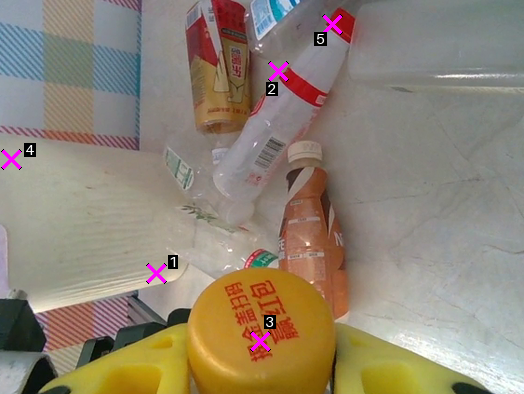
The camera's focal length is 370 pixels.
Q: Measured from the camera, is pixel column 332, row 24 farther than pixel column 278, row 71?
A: no
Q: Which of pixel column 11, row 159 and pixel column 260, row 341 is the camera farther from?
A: pixel column 11, row 159
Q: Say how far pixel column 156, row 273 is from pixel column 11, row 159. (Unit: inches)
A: 9.4 inches
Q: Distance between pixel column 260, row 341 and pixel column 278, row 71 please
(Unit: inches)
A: 14.6 inches
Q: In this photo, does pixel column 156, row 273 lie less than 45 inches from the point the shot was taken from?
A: yes
